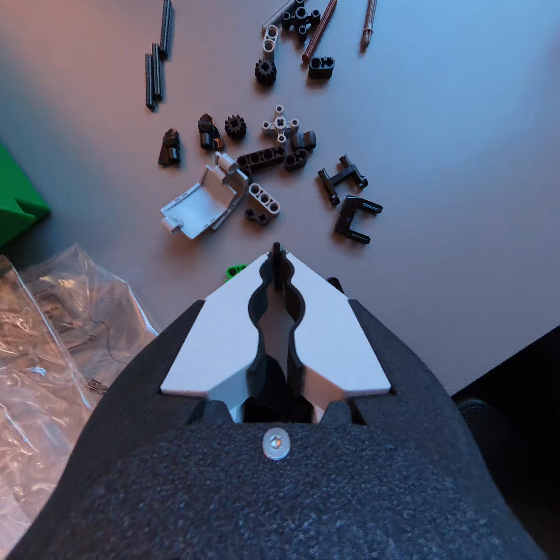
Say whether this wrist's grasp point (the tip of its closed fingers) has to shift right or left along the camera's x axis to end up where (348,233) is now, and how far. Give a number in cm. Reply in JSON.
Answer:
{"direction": "right", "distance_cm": 4.2}

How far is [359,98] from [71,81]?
0.184 meters

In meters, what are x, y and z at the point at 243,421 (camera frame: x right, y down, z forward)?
(-0.024, 0.093, 0.154)

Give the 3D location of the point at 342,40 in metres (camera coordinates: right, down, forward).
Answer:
(0.039, -0.151, 0.148)

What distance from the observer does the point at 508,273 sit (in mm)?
153

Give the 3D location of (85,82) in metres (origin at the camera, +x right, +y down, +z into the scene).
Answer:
(-0.124, -0.127, 0.150)

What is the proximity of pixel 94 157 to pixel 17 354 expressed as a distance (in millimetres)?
128

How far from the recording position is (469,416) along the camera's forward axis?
0.694ft

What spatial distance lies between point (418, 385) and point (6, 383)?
21.1 cm

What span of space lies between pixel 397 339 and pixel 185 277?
0.128m

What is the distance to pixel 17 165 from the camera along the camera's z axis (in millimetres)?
151

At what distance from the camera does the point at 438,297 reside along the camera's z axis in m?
0.154

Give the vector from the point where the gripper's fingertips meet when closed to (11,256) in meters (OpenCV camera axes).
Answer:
(-0.177, -0.001, 0.002)

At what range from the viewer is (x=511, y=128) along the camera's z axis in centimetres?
14.9

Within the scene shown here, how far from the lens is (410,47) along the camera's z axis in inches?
5.80

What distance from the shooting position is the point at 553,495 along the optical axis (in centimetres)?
20.4

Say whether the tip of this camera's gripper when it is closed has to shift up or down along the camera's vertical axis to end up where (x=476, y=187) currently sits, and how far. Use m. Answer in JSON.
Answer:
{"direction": "up", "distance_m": 0.045}

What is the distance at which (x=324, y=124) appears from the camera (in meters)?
0.150

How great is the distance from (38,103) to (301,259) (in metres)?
0.197

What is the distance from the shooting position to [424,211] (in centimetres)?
15.2

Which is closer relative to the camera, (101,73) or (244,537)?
(244,537)

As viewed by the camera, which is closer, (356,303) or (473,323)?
(356,303)

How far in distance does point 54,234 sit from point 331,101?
19.9 centimetres

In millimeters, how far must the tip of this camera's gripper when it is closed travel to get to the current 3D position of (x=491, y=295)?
140

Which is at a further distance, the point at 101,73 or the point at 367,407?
the point at 101,73

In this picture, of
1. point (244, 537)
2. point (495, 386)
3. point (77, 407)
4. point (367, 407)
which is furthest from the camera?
point (495, 386)

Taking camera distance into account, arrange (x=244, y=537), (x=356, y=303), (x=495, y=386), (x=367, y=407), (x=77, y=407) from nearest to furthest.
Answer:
(x=244, y=537) → (x=367, y=407) → (x=356, y=303) → (x=77, y=407) → (x=495, y=386)
